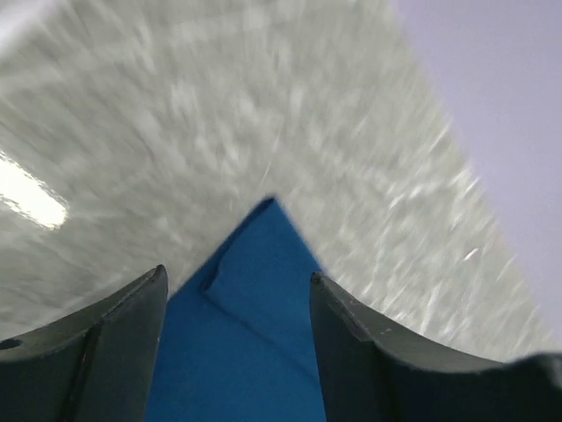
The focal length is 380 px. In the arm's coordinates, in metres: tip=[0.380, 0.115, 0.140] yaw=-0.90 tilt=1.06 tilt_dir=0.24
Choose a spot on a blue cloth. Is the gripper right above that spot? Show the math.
Blue cloth: at (236, 397)
Going straight down, the gripper lands at: (132, 264)
Error right in the picture: about 0.086 m
Error up in the picture: about -0.106 m
Picture right, in the arm's axes = (cos(yaw), sin(yaw)) = (cos(-0.90), sin(-0.90)) = (0.622, -0.783)
Picture up, in the arm's axes = (-sin(yaw), cos(yaw)) = (0.783, 0.622)
Move = error right * picture right + error up * picture up = 0.086 * (0.622, -0.783) + (-0.106) * (0.783, 0.622) = (-0.030, -0.133) m
Goal = tip + move = (0.380, 0.115) + (-0.030, -0.133) = (0.350, -0.018) m
Distance to move = sqrt((-0.030)^2 + (-0.133)^2) = 0.136 m
Lined up (within 0.02 m)? 0.136 >= 0.02, so no
